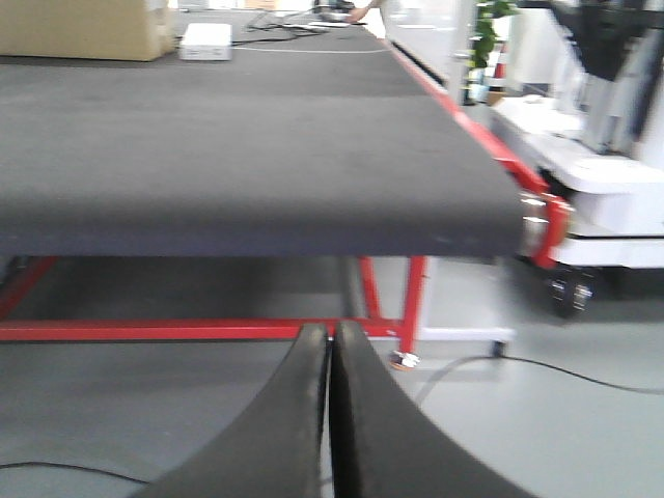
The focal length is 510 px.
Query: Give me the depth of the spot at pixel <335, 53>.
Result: Approximately 1.74 meters
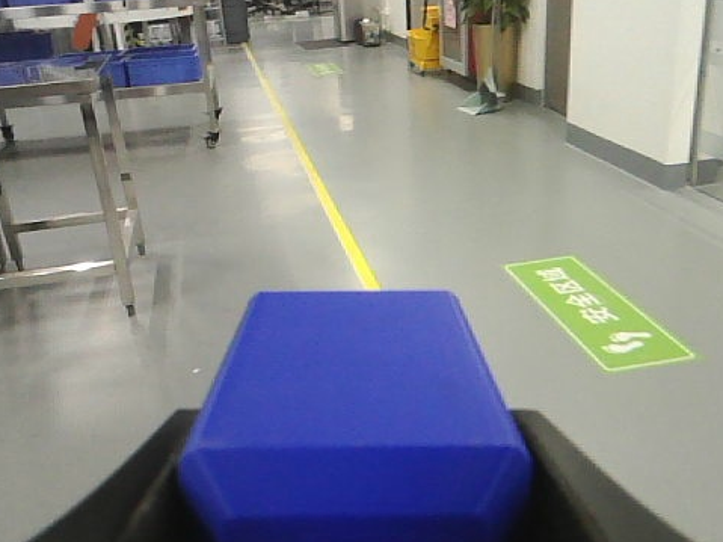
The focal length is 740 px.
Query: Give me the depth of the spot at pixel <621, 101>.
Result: Approximately 3.56 meters
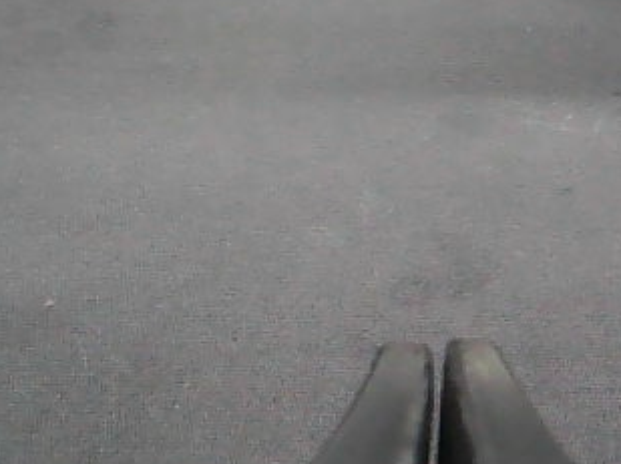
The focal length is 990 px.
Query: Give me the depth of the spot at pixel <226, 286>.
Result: Approximately 0.45 meters
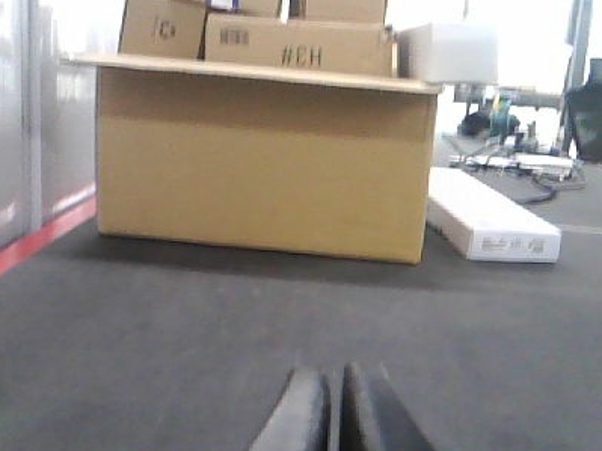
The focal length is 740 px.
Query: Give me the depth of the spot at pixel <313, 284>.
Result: Approximately 0.89 meters
